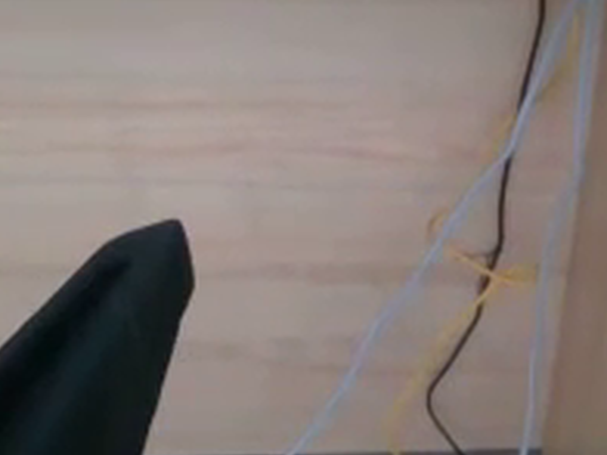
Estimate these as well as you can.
camera-to-point at (394, 323) distance: 1077 millimetres
viewer distance to the point at (128, 17): 869 millimetres
more remote of the point at (131, 78) and the point at (484, 372): the point at (484, 372)
sensor-to-point at (500, 388) distance: 1123 millimetres
the point at (351, 320) observed depth: 1079 millimetres
the point at (432, 357) depth estimate: 1107 millimetres
